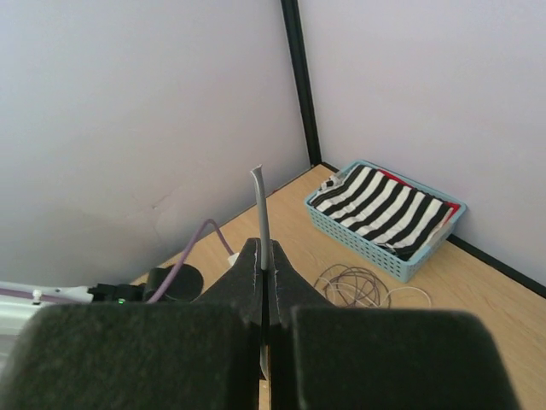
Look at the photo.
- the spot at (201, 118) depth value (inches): 32
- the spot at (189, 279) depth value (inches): 17
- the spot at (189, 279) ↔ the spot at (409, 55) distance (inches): 21
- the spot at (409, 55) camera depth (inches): 24
